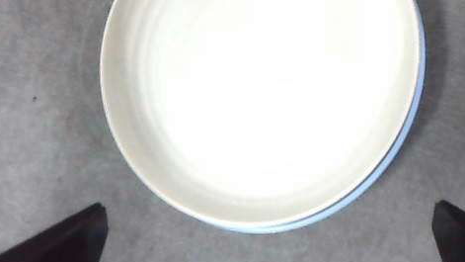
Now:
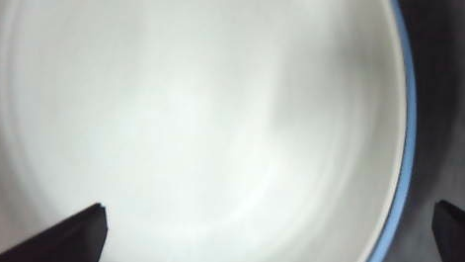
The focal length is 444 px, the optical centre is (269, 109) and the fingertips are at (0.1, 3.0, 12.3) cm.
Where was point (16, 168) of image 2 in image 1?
[145, 110]
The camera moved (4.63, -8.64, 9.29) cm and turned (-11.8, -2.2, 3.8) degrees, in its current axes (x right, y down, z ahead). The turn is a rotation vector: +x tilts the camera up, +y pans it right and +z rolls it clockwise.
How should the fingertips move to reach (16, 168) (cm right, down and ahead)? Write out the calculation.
Same point in image 1: (145, 110)
Lens distortion: small
Corrected for the turn = (145, 110) rotated by (11.8, 2.2, -3.8) degrees = (158, 26)
Shift in x = 158 - 16 = 142 px
Pixels from centre = 158 - 269 = -111 px
Depth = (focal length · move right - pixels from centre · move ahead) / shift = (444 · 4.63 - (-111) · 9.29) / 142 = (2055.72 - (-1031.19)) / 142 = 3086.91 / 142 = 21.7 cm
Right of the camera = (x - centre x) · depth / focal length = (16 - 269) · 21.7 / 444 = -12.4 cm
Down from the camera = (y - centre y) · depth / focal length = (168 - 109) · 21.7 / 444 = 2.9 cm
Offset = (right, down, depth) - fingertips = (-12.4, 2.9, 21.7) - (0.1, 3.0, 12.3) = (-12.5, -0.1, 9.4) cm
Between the fingers? no
